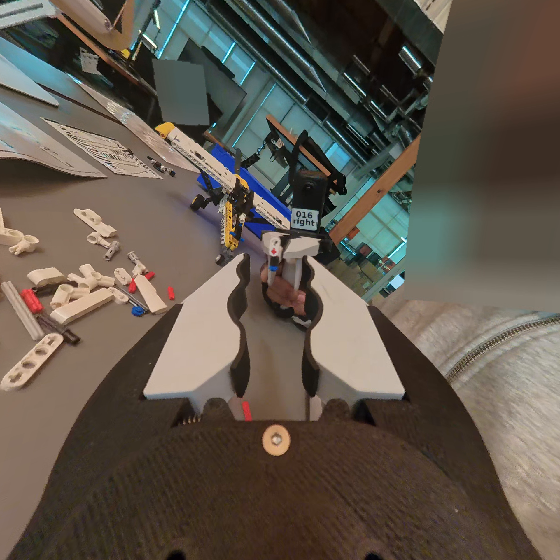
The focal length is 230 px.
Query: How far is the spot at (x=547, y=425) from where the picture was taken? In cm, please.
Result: Approximately 13.8 centimetres.
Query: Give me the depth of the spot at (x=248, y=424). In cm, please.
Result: It's 5.3 centimetres away.
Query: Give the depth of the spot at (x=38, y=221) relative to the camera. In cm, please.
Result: 17.8 centimetres from the camera.
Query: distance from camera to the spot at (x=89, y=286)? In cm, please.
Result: Roughly 15.8 centimetres from the viewpoint.
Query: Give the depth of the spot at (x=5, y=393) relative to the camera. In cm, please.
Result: I'd estimate 9.9 centimetres.
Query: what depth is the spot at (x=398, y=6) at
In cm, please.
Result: Maybe 203.9 centimetres.
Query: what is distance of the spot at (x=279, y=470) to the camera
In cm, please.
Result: 4.6 centimetres or so.
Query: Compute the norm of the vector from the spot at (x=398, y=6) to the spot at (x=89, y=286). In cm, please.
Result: That's roughly 324.2 centimetres.
